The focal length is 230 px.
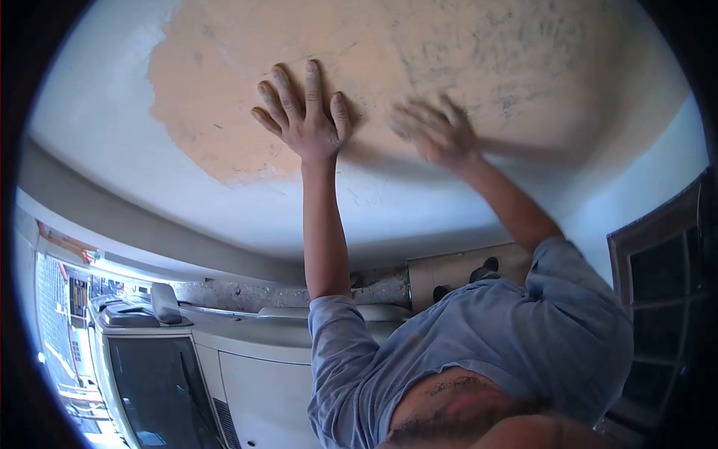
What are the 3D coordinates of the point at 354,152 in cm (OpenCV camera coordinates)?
(-2.0, -12.6, 38.5)

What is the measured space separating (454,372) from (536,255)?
0.229 metres

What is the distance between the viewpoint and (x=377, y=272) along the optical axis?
1.816 m

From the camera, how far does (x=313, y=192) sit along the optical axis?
34.3 centimetres

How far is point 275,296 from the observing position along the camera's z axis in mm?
2050

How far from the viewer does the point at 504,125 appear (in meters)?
0.312

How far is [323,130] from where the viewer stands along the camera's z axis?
0.279 meters

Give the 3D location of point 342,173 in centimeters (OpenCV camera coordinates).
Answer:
(-4.8, -10.1, 44.4)

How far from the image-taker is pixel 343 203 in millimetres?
558

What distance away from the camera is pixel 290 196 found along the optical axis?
1.614ft

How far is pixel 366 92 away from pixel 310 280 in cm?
30.7

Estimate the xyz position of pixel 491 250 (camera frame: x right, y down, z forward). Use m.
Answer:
(0.890, 0.182, 1.452)

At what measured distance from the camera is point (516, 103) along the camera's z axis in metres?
0.261

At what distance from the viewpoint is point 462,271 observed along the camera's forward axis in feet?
4.788
